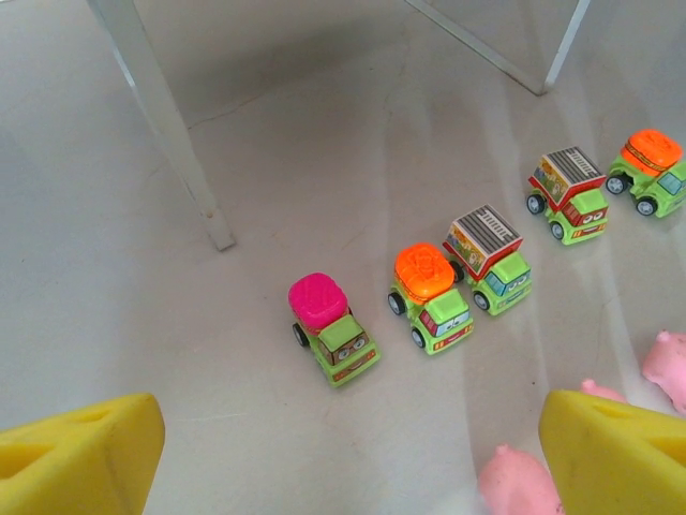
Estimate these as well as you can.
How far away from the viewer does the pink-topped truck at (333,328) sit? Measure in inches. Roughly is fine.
roughly 8 in

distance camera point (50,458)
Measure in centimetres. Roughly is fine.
roughly 6 cm

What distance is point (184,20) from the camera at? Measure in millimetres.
roughly 419 mm

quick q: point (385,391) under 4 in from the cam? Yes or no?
no

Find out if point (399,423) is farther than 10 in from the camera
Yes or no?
no

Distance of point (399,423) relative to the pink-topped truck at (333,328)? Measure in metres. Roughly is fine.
roughly 0.06 m

